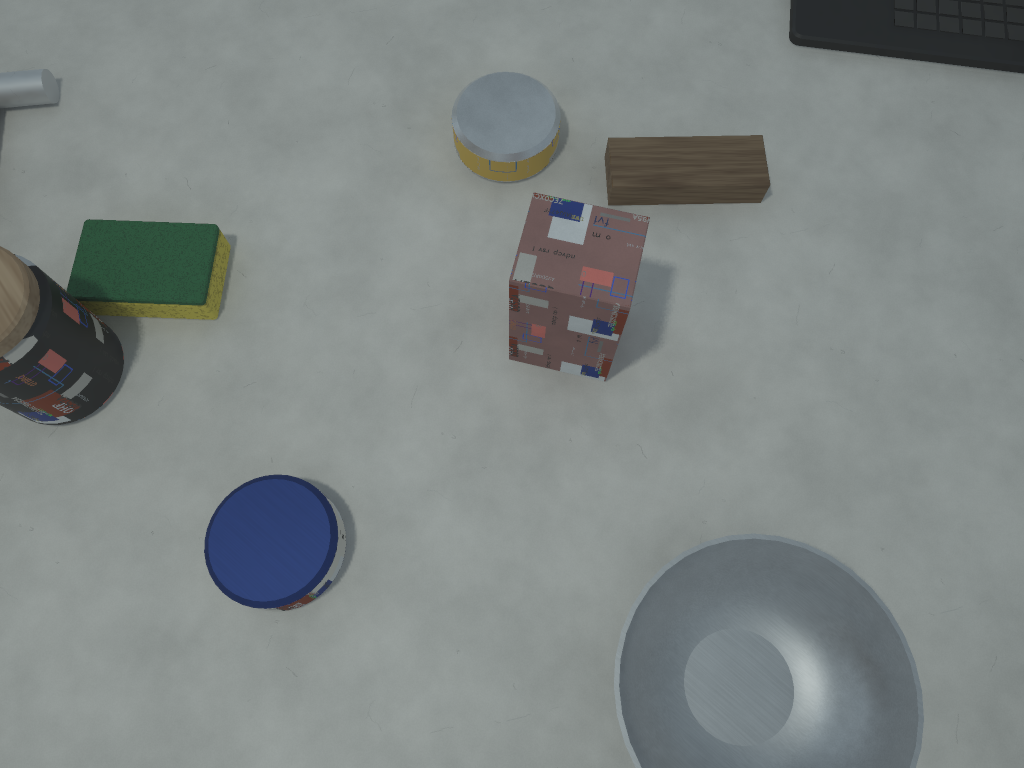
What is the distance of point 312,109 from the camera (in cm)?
65.1

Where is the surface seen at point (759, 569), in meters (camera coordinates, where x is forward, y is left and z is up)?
(0.498, -0.157, -0.118)

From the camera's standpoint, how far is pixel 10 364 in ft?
1.525

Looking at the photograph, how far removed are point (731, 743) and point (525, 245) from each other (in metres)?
0.331

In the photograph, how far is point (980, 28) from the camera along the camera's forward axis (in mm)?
665

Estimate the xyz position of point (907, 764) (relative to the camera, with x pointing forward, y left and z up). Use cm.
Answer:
(43.1, -21.7, -20.9)

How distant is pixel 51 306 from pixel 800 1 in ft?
2.073

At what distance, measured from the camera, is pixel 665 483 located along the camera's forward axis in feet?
1.789

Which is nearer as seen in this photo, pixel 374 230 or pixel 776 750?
pixel 776 750

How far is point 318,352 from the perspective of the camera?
0.577 meters

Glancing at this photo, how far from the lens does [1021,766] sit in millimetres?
486

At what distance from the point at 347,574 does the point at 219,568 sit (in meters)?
0.081

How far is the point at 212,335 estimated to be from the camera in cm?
58.2

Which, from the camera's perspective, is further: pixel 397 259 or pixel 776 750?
pixel 397 259

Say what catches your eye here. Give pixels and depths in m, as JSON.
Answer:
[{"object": "sponge", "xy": [150, 269], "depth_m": 0.565}, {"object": "block", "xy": [686, 170], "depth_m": 0.601}]

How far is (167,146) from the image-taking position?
63.8 cm

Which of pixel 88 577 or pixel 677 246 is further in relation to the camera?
pixel 677 246

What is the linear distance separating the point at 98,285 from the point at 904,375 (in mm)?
586
